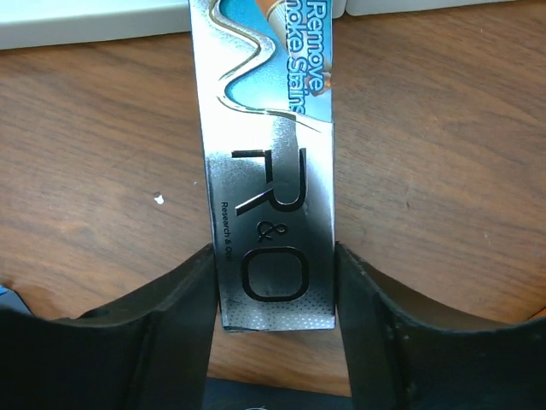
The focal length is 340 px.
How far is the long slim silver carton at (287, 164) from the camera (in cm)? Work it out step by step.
Physical size ≈ 4.6 cm
Edges: (206, 165), (333, 164)
Size in pixels = √((333 - 206)² + (165 - 164)²) = 127 px
Depth = focal length × physical size / size in pixels = 340 × 4.6 / 127 = 12.3 cm
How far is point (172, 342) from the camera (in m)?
0.083
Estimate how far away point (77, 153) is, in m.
0.172
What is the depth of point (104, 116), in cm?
17.0
